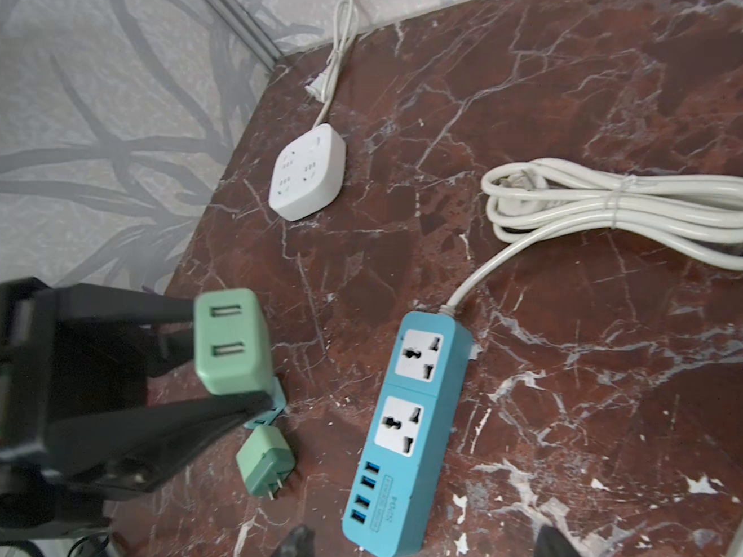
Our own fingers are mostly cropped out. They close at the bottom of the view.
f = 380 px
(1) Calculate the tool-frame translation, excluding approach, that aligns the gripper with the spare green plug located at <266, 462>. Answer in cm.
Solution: 13.0 centimeters to the left / 16.3 centimeters down
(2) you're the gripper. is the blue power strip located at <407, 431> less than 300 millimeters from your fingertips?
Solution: Yes
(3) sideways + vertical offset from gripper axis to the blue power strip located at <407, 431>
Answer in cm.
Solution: 0.5 centimeters to the left / 9.5 centimeters down
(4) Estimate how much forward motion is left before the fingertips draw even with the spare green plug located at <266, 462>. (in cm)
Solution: 18.8 centimeters
